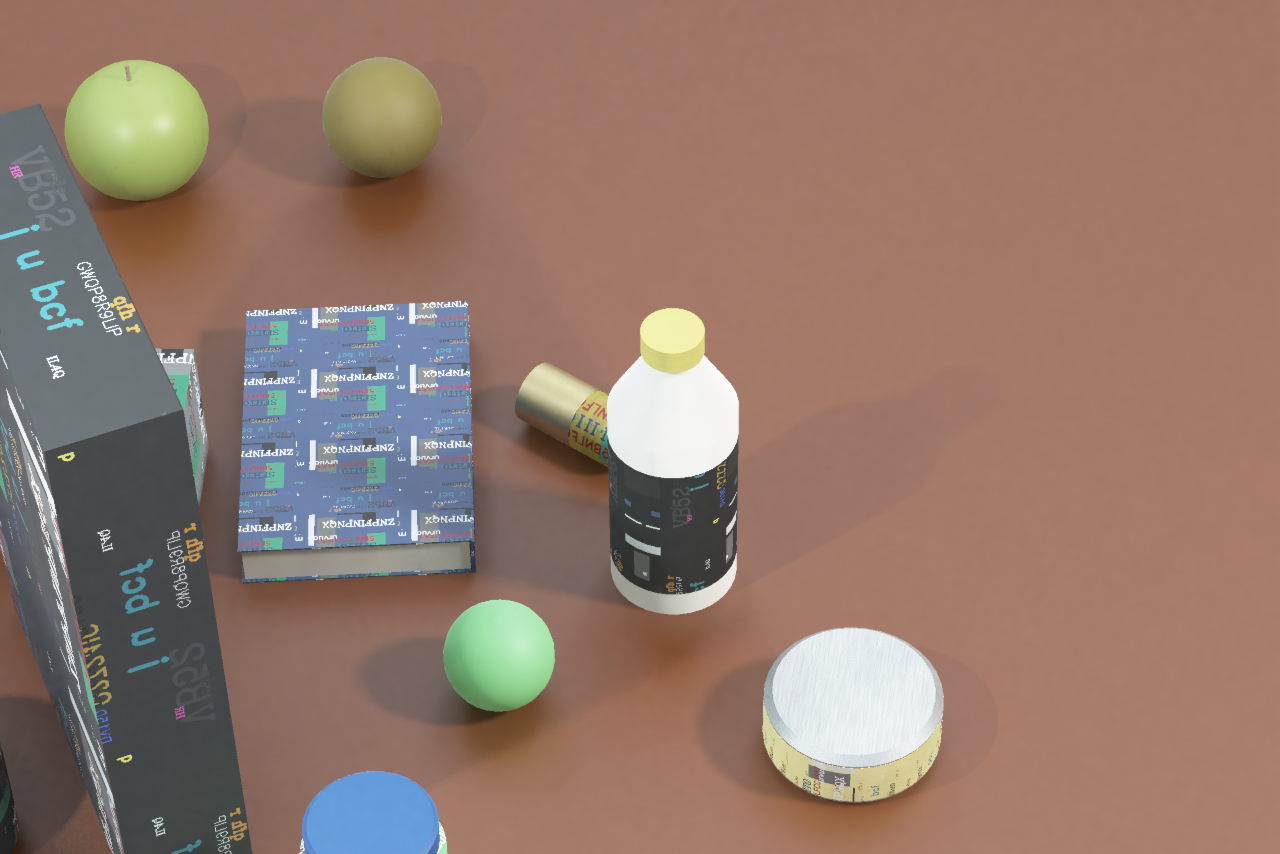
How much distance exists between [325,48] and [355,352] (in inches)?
11.00

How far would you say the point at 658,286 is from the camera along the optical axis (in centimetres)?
184.0

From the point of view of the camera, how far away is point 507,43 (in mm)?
1983

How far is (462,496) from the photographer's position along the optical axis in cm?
170.1

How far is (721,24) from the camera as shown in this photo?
1.993 meters

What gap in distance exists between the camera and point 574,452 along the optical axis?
1.755 metres

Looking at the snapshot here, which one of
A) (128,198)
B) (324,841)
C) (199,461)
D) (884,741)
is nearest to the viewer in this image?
(324,841)

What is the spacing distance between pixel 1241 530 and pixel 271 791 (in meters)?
0.505

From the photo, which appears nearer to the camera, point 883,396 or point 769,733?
point 769,733

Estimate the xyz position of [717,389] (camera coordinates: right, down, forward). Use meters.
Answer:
(0.037, -0.018, 1.599)

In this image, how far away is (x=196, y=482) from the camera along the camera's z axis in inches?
67.70

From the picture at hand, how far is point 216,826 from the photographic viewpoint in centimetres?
153.4

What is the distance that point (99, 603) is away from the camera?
1.403 metres

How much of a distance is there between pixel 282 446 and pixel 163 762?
27.6 cm

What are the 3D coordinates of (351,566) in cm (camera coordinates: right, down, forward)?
(-14.4, 7.0, 169.3)

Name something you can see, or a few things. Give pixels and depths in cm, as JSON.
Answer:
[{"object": "book", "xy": [357, 443], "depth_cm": 172.7}, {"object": "bottle", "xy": [673, 471], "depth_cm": 160.3}]

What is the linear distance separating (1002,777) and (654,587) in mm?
196
